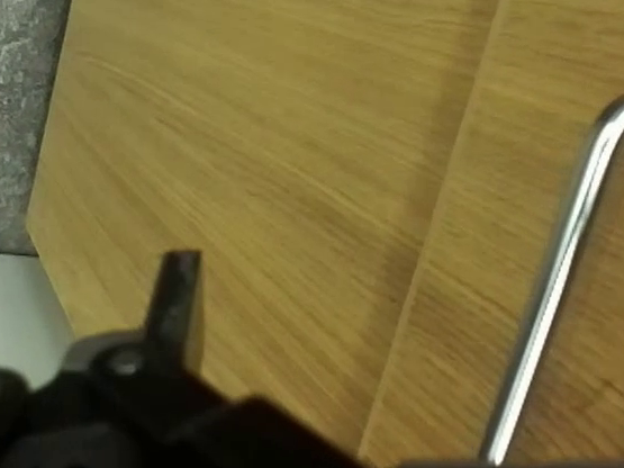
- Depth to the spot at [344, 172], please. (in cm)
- About 32.9 centimetres from the camera.
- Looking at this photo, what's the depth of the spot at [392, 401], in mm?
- Around 289 millimetres.
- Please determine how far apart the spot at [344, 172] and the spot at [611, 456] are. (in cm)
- They're about 15.3 centimetres apart.
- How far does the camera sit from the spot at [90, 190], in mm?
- Looks like 633 millimetres.
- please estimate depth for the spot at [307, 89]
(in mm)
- Around 358 millimetres.
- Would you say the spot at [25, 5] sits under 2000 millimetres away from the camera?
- yes
